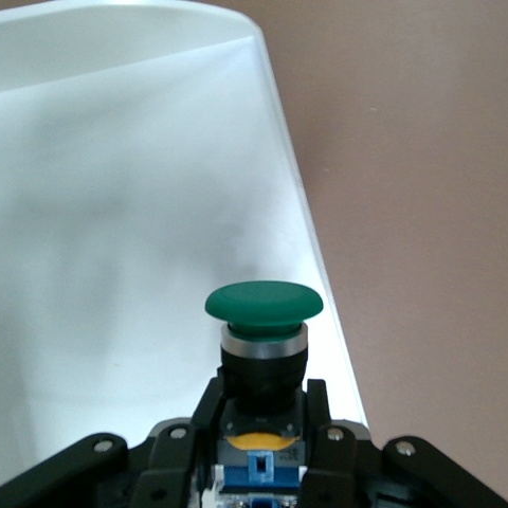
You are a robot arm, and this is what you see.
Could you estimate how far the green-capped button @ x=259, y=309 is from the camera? 14.1 centimetres.
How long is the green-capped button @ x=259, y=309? 4.1 centimetres.
